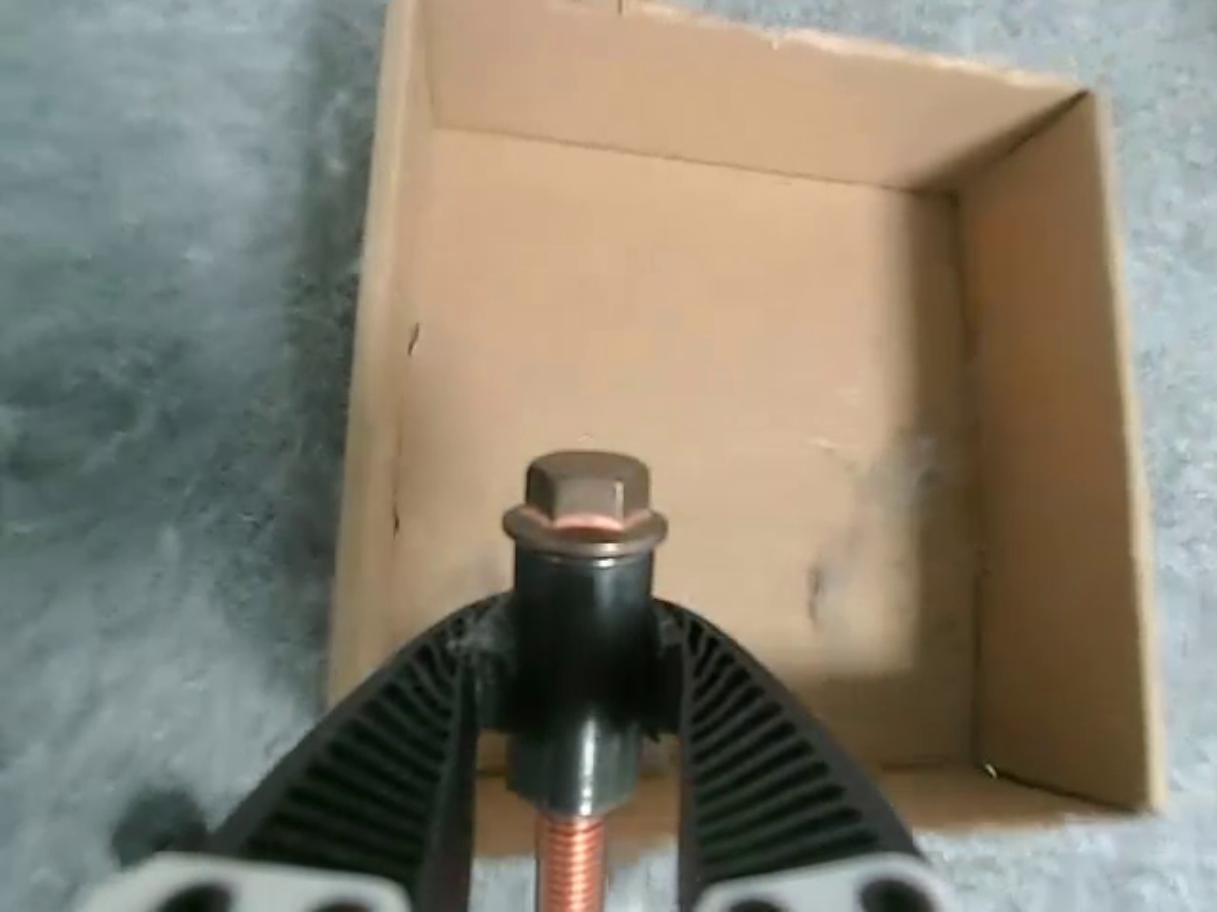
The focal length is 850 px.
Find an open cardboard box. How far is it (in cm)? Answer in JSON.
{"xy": [421, 380], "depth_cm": 19.7}
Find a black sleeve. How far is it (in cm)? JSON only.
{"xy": [575, 694], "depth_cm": 10.9}
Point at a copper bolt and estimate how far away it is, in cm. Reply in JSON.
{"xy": [584, 498], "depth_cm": 10.7}
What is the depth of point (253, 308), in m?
0.19
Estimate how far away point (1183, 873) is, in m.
0.22
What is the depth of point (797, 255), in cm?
22.4
